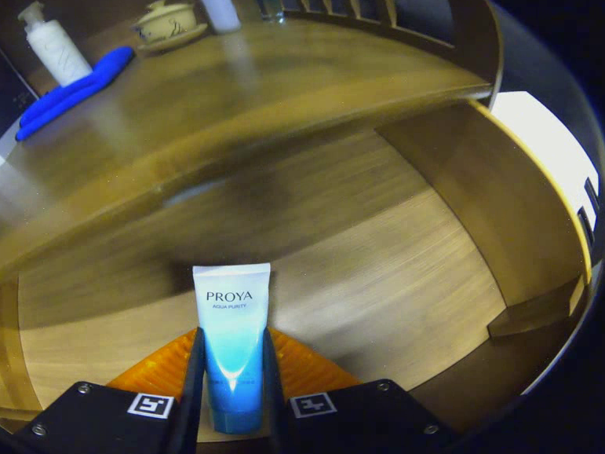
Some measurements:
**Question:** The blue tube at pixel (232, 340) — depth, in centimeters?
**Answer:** 12.4 cm

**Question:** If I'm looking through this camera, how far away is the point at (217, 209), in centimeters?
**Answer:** 21.8 cm

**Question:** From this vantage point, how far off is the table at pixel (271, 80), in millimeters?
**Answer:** 119 mm

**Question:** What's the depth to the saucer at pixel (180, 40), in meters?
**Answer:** 0.176 m

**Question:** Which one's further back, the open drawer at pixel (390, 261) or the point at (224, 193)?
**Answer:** the point at (224, 193)

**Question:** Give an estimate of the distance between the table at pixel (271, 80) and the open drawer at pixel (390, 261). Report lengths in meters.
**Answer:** 0.159 m

